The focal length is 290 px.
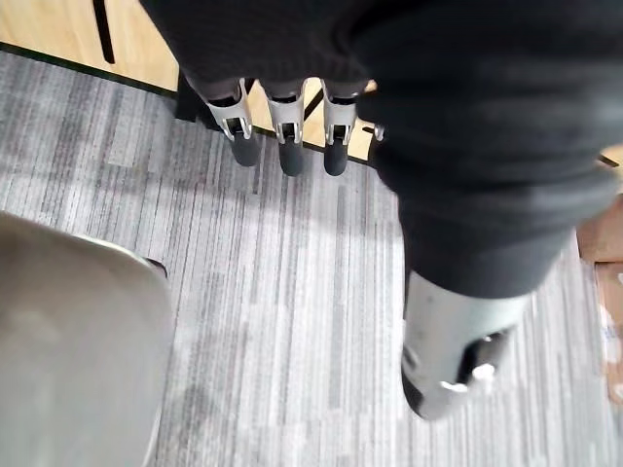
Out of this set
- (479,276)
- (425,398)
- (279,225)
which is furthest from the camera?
(279,225)

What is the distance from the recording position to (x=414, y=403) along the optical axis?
0.090 meters

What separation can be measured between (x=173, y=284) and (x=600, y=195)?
0.530 metres

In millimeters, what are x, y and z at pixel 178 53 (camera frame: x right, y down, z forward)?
(-42, -55, 87)

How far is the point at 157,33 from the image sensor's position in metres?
0.422

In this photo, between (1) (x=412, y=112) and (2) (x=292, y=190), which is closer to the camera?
(1) (x=412, y=112)

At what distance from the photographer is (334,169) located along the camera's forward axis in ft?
0.619

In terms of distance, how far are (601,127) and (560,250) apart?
0.091 feet

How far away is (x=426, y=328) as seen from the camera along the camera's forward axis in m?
0.075

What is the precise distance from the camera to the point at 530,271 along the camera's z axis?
6.6cm

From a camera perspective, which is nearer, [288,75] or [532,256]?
[532,256]

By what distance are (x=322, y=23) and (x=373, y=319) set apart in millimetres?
683

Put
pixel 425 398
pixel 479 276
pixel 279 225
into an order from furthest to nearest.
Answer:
pixel 279 225
pixel 425 398
pixel 479 276

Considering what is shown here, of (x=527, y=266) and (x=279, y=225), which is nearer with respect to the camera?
(x=527, y=266)

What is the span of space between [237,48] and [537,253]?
0.089m

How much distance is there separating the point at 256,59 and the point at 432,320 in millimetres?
85

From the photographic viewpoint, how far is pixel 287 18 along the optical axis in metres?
0.063

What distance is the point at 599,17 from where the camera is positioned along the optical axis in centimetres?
3.7

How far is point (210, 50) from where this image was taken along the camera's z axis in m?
0.081

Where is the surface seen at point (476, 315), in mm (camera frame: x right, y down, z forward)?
(35, 17, 66)

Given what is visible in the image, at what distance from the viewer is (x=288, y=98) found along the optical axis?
149 millimetres

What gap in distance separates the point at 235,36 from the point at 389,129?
45 mm

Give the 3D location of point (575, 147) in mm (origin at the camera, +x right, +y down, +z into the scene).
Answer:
(46, -17, 53)
